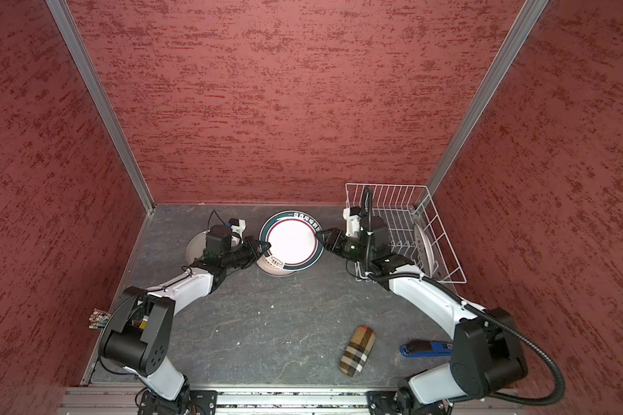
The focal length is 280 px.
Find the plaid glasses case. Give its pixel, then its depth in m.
(357, 351), 0.818 m
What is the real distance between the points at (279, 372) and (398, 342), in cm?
38.1
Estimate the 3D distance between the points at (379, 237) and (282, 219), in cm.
34.5
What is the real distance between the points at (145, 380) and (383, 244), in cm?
58.5
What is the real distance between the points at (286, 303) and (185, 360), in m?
0.352
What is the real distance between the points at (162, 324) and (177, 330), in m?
0.463
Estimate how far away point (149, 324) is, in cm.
46.9
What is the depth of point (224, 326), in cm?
89.8
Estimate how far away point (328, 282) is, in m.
1.009
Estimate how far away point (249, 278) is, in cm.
101.5
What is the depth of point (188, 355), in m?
0.841
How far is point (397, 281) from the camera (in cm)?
60.4
